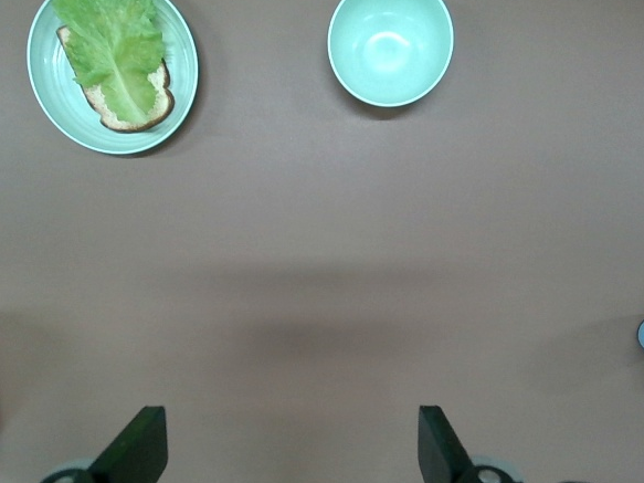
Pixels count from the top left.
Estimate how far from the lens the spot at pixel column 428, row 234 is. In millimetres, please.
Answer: 549mm.
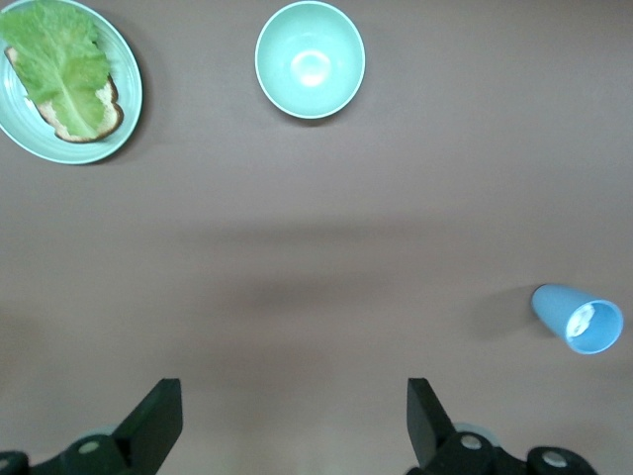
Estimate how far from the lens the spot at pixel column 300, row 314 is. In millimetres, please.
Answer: 601mm.
